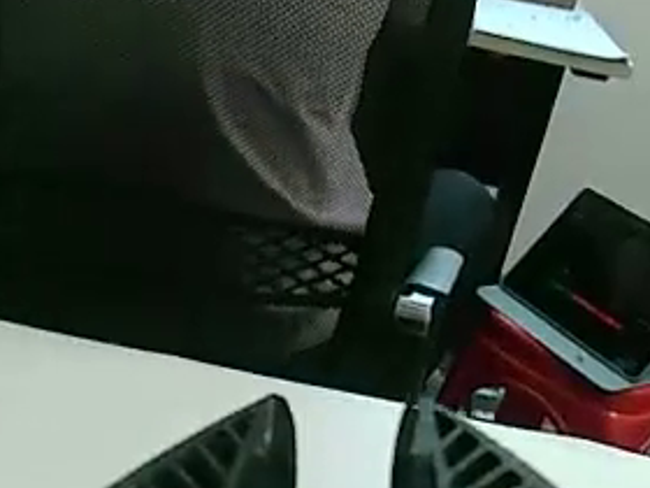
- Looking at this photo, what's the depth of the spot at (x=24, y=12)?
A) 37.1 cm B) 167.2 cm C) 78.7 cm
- C
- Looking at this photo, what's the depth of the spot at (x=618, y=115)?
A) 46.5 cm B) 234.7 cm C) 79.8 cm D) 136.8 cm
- B
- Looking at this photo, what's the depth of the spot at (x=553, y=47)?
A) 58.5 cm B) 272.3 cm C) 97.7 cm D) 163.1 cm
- D
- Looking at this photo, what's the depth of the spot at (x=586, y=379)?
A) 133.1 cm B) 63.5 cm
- A
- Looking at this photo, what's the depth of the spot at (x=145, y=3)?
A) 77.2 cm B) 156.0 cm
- A
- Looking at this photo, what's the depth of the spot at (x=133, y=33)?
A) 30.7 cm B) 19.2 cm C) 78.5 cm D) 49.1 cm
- C
